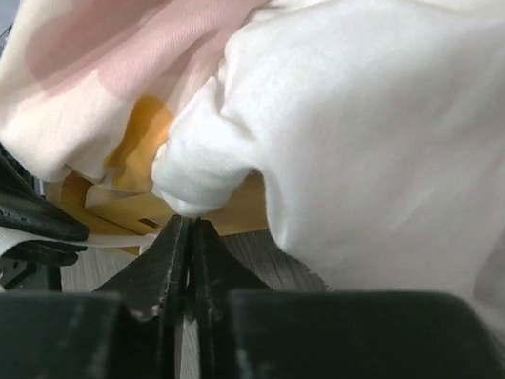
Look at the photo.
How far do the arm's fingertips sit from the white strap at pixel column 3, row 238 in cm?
6.2cm
